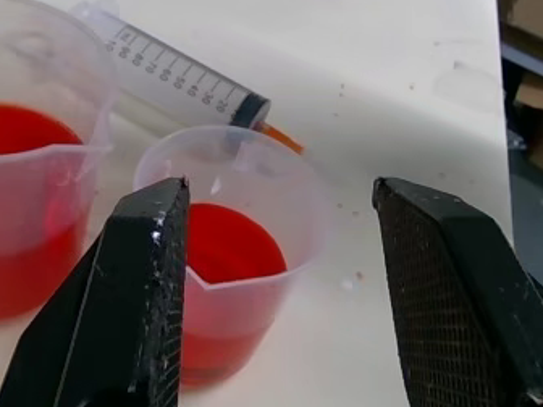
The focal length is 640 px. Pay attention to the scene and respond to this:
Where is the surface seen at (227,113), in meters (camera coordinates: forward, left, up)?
(0.360, 0.026, 0.051)

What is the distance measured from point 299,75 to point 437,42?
0.533 ft

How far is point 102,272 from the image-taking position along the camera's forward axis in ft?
0.230

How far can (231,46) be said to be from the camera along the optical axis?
0.459 m

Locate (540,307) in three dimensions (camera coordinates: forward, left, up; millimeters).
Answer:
(69, -28, -11)

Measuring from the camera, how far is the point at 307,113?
43.4cm

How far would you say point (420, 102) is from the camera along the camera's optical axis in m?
0.487

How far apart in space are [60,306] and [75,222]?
195 mm

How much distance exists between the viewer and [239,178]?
283 millimetres

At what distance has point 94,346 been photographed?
0.063 metres

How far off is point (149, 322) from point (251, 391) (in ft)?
0.778

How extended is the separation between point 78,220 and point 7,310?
0.178 ft

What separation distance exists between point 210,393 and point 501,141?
1.012ft

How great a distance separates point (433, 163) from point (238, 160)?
20.6 cm

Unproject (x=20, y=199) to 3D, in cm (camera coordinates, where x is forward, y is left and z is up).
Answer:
(22.2, 9.0, 0.1)

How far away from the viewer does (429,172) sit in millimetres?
434

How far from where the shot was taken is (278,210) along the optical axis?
0.924ft

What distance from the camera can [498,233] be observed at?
7.9cm
